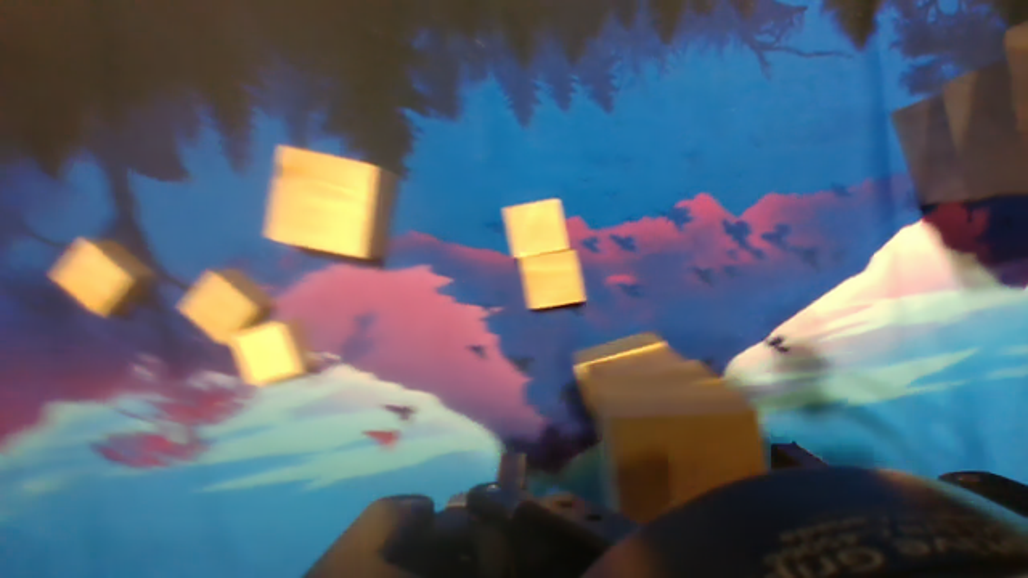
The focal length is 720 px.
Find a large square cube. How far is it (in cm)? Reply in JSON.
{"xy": [333, 191], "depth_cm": 38.1}
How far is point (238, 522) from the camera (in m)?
0.45
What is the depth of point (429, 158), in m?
0.43
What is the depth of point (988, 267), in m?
0.43
